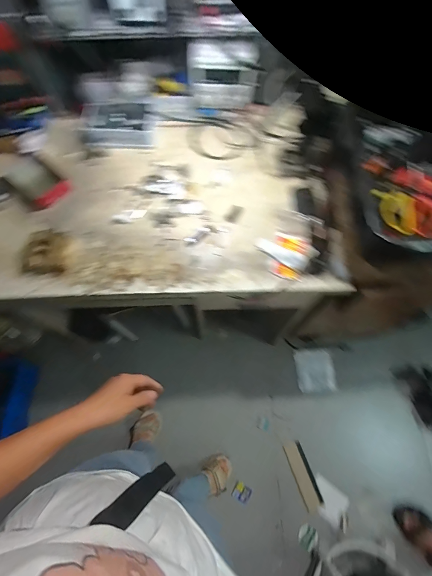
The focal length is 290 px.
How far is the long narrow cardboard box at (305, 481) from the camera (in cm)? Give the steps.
Opposite edges: (289, 442), (316, 512)
Real size ≈ 28.7 cm
Size in the image = sqrt((316 - 289)^2 + (512 - 442)^2) = 75 px
Depth = focal length * real size / size in the image = 290 * 28.7 / 75 = 111.0 cm
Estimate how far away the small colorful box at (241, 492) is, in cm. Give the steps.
Opposite edges: (233, 487), (249, 498)
Real size ≈ 7.5 cm
Size in the image = sqrt((249 - 233)^2 + (498 - 487)^2) = 19 px
Depth = focal length * real size / size in the image = 290 * 7.5 / 19 = 114.5 cm
